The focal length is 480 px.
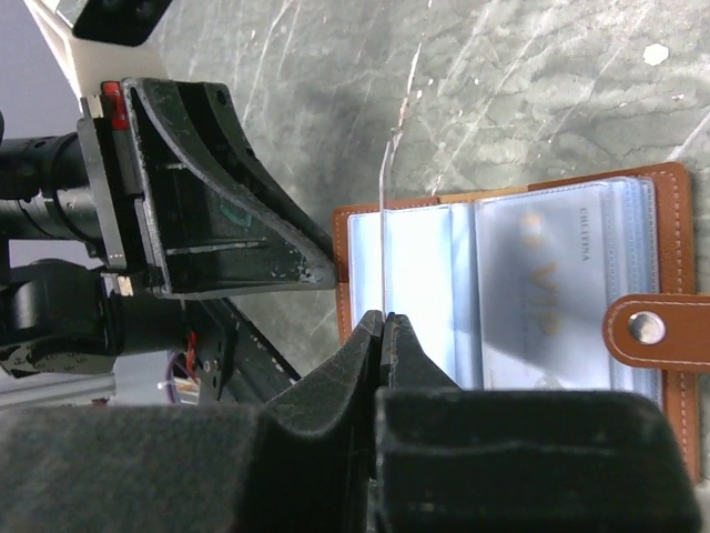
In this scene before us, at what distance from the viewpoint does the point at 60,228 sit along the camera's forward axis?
0.26m

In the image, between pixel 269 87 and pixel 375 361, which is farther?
pixel 269 87

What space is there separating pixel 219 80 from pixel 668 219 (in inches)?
15.38

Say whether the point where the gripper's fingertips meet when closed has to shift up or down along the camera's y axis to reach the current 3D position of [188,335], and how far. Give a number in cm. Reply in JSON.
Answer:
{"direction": "down", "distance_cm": 4.6}

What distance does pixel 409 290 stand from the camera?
0.728 ft

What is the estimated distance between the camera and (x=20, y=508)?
33 millimetres

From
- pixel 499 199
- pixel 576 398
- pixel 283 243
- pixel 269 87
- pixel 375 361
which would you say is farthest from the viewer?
pixel 269 87

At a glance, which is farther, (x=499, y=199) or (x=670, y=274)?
(x=499, y=199)

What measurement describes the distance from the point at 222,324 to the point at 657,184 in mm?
347

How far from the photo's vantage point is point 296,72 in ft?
1.08

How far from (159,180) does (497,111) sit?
15.6 centimetres

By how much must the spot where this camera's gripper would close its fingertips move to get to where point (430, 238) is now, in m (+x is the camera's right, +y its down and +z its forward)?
(0.024, -0.031, 0.064)

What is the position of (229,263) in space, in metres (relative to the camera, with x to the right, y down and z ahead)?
(-0.062, -0.001, 0.247)

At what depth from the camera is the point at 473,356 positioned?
199mm

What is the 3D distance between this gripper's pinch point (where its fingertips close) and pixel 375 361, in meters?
0.04

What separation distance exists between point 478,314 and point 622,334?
6.4 centimetres

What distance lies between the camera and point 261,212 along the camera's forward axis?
0.23 metres

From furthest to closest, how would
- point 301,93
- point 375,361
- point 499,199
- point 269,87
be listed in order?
point 269,87, point 301,93, point 499,199, point 375,361

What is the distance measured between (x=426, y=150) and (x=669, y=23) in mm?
113

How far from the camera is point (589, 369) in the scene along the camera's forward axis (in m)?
0.16

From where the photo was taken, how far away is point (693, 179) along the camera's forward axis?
0.460ft

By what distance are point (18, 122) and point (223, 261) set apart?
0.51 m

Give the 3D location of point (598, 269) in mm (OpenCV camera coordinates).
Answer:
(82, 1, 154)

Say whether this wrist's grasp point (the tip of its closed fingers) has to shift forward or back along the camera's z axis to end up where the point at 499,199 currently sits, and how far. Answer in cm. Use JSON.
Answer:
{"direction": "forward", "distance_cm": 3.7}

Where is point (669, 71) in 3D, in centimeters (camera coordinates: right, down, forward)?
(10.2, -6.3, 14.5)

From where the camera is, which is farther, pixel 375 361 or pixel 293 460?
pixel 375 361

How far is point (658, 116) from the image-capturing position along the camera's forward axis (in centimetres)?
14.8
